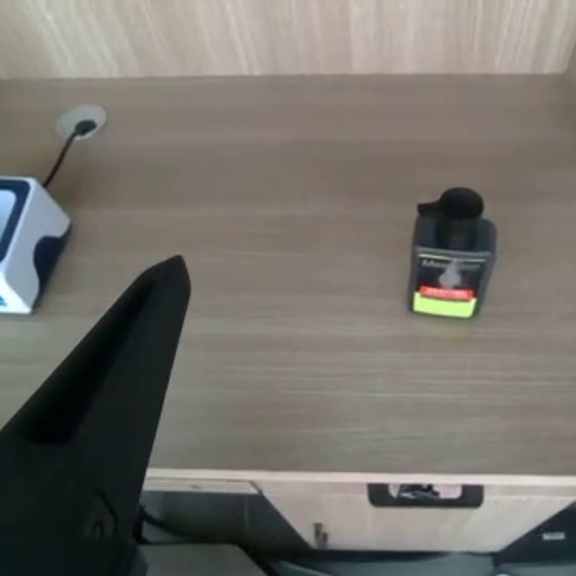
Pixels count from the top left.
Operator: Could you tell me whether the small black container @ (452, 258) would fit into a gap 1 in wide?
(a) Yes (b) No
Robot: b
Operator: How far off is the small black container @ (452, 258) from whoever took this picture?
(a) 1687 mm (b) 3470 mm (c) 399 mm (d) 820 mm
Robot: c
